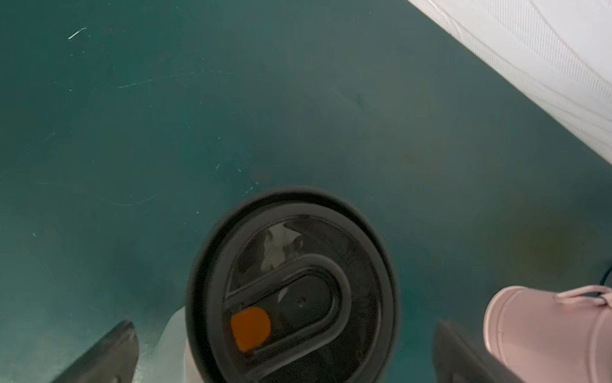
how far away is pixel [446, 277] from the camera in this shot Approx. 345 mm.
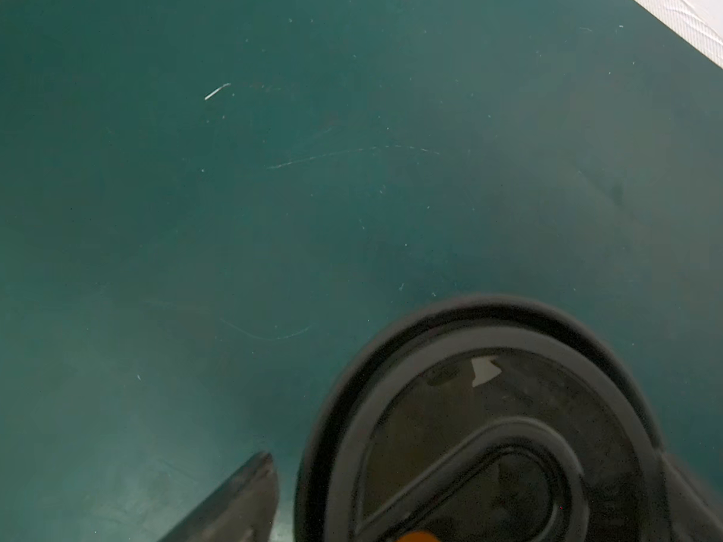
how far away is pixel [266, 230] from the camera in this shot Approx. 298 mm.
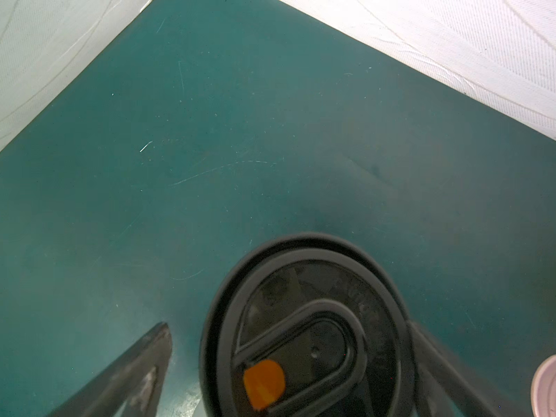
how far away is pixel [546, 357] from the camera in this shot Approx. 233 mm.
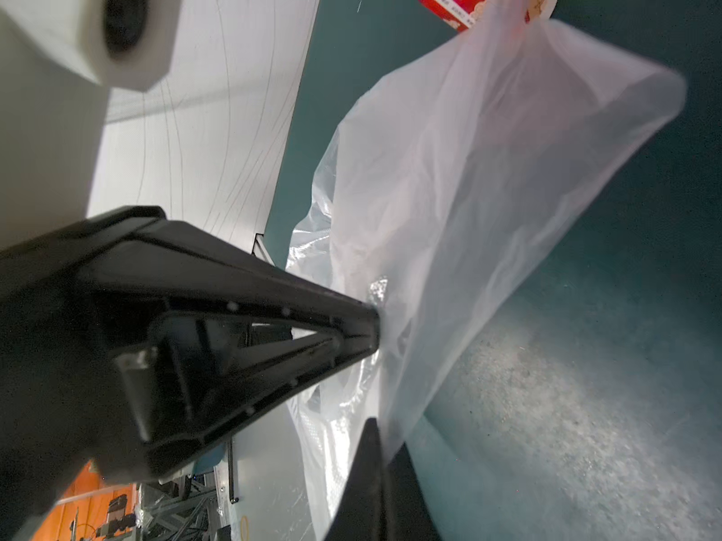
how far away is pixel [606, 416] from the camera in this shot Approx. 160 mm.
